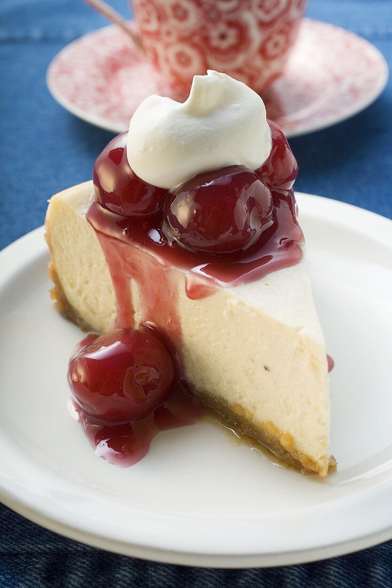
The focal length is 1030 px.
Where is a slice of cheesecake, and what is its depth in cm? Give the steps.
Location: (217, 337)
Opposite edges: (46, 224), (328, 412)
Size in pixels = sqrt((328 - 46)^2 + (412 - 224)^2) = 339 px
True size ≈ 8.2 cm
Distance = focal length * true size / size in pixels = 1030 * 8.2 / 339 = 24.9 cm
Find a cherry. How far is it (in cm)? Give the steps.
Location: (217, 211)
Opposite edges: (162, 227), (270, 195)
Size in pixels = sqrt((270 - 162)^2 + (227 - 195)^2) = 113 px
True size ≈ 2.7 cm
Distance = focal length * true size / size in pixels = 1030 * 2.7 / 113 = 24.6 cm
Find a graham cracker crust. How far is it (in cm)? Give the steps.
Location: (220, 407)
Opposite edges: (50, 292), (325, 475)
Size in pixels = sqrt((325 - 50)^2 + (475 - 292)^2) = 330 px
True size ≈ 8.2 cm
Distance = focal length * true size / size in pixels = 1030 * 8.2 / 330 = 25.6 cm
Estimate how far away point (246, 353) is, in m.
0.247
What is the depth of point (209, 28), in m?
0.350
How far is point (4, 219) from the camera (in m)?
0.347
